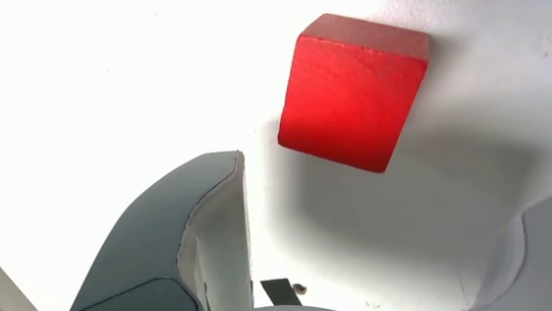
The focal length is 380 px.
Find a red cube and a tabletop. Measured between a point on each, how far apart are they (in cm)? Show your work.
Red cube: at (354, 91), depth: about 12.1 cm
Tabletop: at (77, 82), depth: about 21.3 cm
Difference in the image plane: about 13.0 cm
Depth difference = 21.3 - 12.1 = 9.2 cm
Total distance = sqrt(difference in the image plane^2 + depth difference^2) = sqrt(13.0^2 + 9.2^2) = 15.9 cm
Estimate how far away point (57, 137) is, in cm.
24.4
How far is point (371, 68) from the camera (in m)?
0.115
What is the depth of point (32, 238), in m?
0.323
